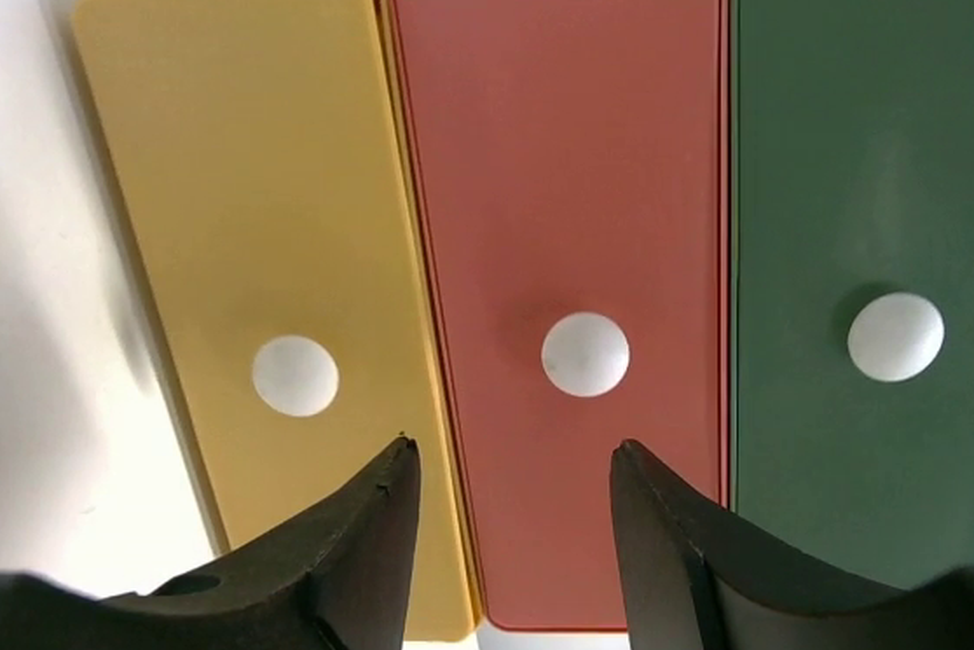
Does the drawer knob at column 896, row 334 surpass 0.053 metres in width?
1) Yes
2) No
2) No
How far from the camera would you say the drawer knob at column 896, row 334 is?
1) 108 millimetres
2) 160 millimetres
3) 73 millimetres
2) 160 millimetres
